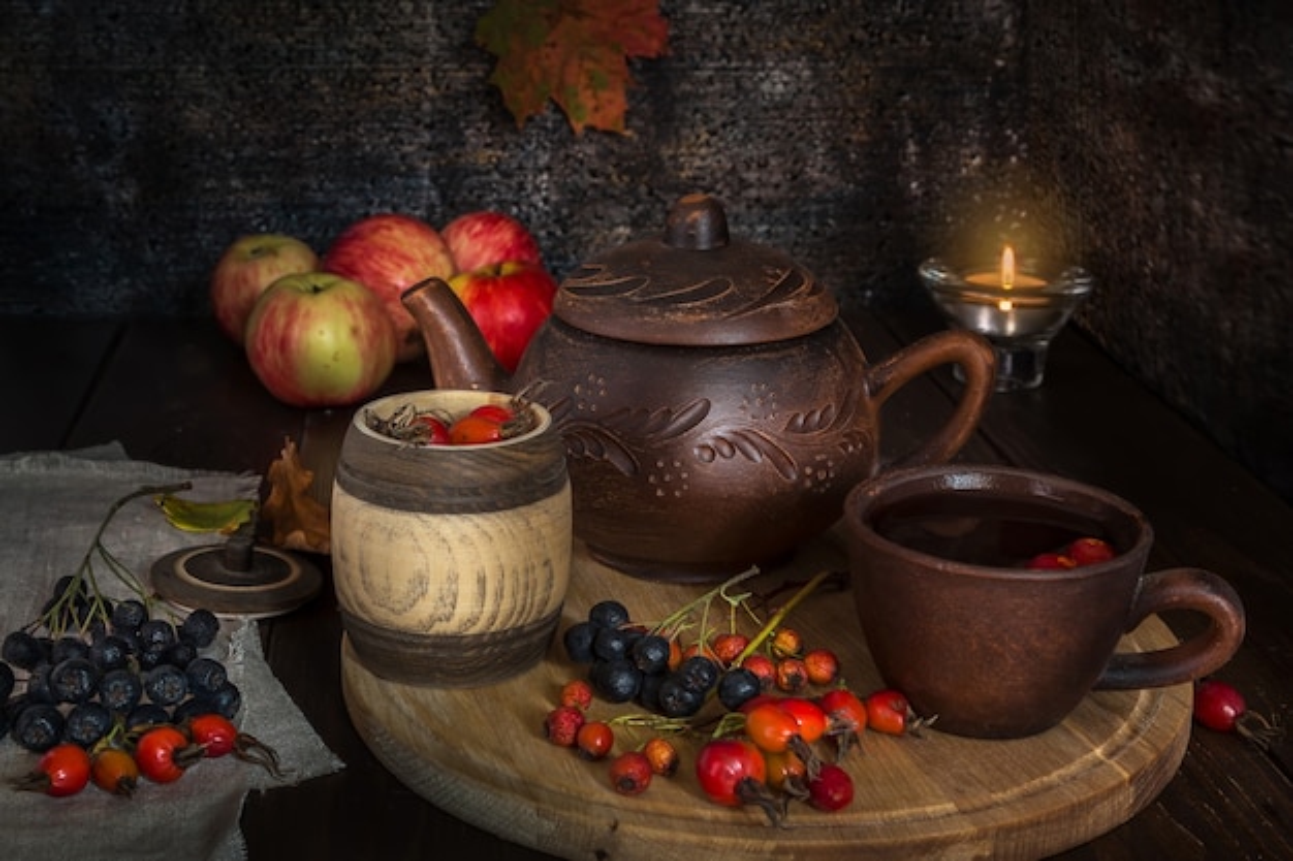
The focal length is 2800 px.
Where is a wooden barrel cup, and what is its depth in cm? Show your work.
Pixel: (451, 546)
Opposite edges: (449, 391), (451, 686)
Size in the image = sqrt((451 - 449)**2 + (686 - 391)**2) = 295 px
Actual size ~ 10.3 cm
Distance = focal length * actual size / size in the image = 2800 * 10.3 / 295 = 97.8 cm
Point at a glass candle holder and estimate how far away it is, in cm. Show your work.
Pixel: (1008, 312)
Opposite edges: (922, 279), (1058, 331)
Size in the image = sqrt((1058 - 922)**2 + (331 - 279)**2) = 146 px
Actual size ~ 7.4 cm
Distance = focal length * actual size / size in the image = 2800 * 7.4 / 146 = 141.9 cm
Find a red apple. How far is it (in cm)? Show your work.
Pixel: (321, 339)
Opposite edges: (248, 325), (393, 356)
Size in the image = sqrt((393 - 248)**2 + (356 - 325)**2) = 148 px
Actual size ~ 7.3 cm
Distance = focal length * actual size / size in the image = 2800 * 7.3 / 148 = 138.1 cm
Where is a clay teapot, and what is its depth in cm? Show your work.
Pixel: (705, 397)
Opposite edges: (428, 347), (965, 438)
Size in the image = sqrt((965 - 428)**2 + (438 - 347)**2) = 545 px
Actual size ~ 20.6 cm
Distance = focal length * actual size / size in the image = 2800 * 20.6 / 545 = 105.8 cm
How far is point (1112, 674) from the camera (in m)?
0.968
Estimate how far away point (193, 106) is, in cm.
154.5
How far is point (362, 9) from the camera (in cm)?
153.1
